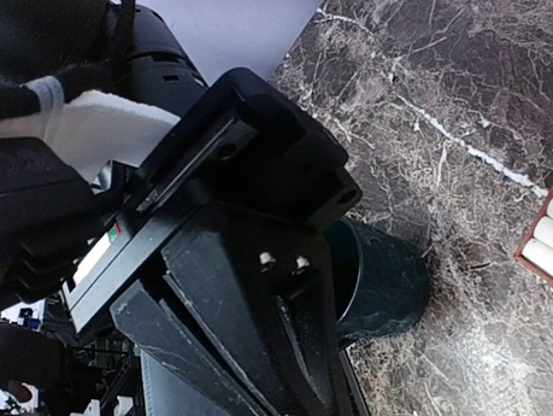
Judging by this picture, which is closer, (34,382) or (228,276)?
(228,276)

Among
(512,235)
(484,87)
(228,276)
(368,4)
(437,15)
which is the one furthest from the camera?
(368,4)

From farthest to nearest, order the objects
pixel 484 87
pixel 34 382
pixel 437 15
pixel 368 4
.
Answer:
1. pixel 34 382
2. pixel 368 4
3. pixel 437 15
4. pixel 484 87

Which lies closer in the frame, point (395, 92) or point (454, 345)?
point (454, 345)

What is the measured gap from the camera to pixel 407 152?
355mm

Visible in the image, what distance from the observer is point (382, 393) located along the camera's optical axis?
30.4 centimetres

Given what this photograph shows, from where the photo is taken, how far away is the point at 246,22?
589 millimetres

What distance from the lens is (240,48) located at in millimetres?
617

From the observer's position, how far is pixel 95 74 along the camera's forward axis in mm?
93

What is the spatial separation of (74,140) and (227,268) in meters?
0.05

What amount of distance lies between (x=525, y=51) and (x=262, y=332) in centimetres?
30.8

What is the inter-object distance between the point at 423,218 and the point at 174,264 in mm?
265

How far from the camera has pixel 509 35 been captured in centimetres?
28.7

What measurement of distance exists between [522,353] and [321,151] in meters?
0.21

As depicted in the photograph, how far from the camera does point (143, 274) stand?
10.9 centimetres

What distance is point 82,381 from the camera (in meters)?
2.35

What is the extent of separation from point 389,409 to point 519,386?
11.1 cm

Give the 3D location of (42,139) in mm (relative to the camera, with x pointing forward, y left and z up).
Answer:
(76, 49, 15)

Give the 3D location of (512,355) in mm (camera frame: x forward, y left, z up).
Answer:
(228, -155, -94)

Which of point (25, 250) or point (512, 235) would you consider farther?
point (512, 235)

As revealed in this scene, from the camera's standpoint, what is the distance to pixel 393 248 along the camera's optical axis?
0.926 feet

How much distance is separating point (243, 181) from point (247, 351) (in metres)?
0.05

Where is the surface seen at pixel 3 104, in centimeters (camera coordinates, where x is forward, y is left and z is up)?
(6.4, 5.1, 2.0)
